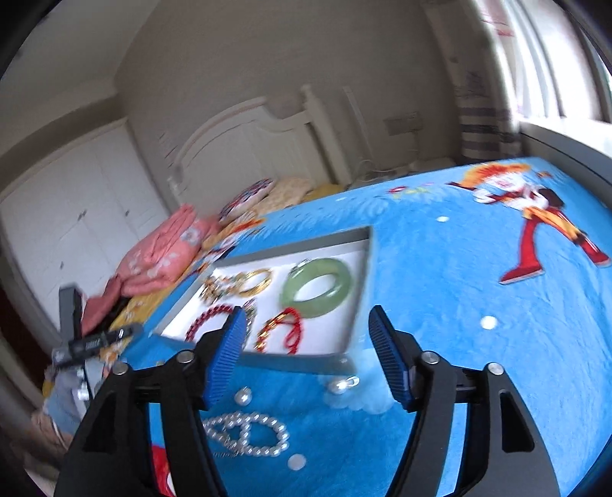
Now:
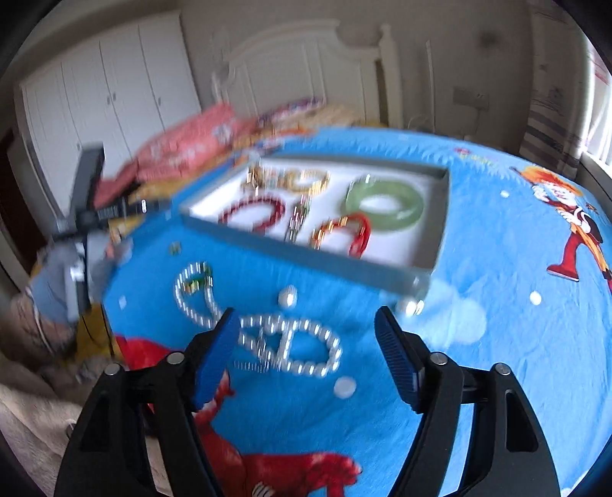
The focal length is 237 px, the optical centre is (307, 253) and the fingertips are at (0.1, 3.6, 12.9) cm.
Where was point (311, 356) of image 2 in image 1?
[265, 442]
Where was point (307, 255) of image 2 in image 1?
[255, 357]
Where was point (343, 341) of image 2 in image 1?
[290, 424]
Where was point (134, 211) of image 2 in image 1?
[115, 340]
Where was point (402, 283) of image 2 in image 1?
[334, 365]
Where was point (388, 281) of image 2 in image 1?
[322, 366]
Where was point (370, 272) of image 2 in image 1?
[306, 361]
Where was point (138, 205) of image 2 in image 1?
[117, 334]
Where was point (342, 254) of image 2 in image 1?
[281, 351]
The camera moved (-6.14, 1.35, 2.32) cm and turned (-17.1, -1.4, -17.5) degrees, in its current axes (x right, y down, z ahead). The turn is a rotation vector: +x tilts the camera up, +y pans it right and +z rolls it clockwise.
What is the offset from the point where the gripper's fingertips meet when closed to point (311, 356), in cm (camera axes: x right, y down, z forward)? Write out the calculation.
In image 1: (265, 442)
Lens distortion: too large to triangulate
Estimated depth ≈ 13.8 cm
Right of the camera ≈ 0.2 cm
Down from the camera ≈ 6.5 cm
From the fingertips = (right, down, depth) - fingertips = (0.2, 6.5, 13.8) - (0.1, 3.6, 12.9) = (0.1, 2.9, 0.9) cm
Would closing now pinch that exact spot? no
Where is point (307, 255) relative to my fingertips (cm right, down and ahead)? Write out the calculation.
In image 1: (255, 357)
Lens distortion: too large to triangulate
Estimated depth ≈ 17.9 cm
Right of the camera = (x - centre x) * depth / focal length = (307 - 307) * 17.9 / 237 = 0.0 cm
Down from the camera = (y - centre y) * depth / focal length = (255 - 253) * 17.9 / 237 = 0.2 cm
From the fingertips = (right, down, depth) - fingertips = (0.0, 0.2, 17.9) - (0.1, 3.6, 12.9) = (-0.1, -3.4, 5.0) cm
Would closing now pinch that exact spot? no
